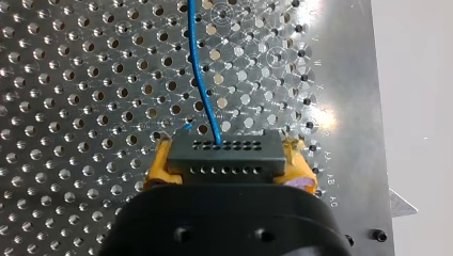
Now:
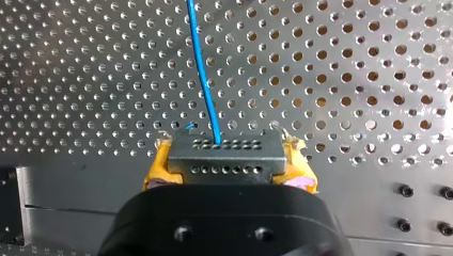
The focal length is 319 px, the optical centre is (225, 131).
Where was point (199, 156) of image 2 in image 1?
moved
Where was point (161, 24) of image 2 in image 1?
out of view
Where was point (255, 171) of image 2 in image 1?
moved
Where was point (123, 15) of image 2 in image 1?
out of view
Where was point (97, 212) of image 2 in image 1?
out of view
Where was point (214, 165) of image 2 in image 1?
moved
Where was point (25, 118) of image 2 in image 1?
out of view
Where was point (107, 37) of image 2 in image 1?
out of view
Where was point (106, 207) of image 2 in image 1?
out of view
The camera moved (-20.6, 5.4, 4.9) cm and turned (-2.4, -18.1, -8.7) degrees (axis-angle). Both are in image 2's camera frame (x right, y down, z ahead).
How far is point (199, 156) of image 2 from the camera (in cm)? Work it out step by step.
Match in image 1: it moved, so can't triangulate
Depth ≈ 11.6 cm
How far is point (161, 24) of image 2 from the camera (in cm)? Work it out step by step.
Match in image 1: out of view, so can't triangulate
Depth ≈ 31.1 cm
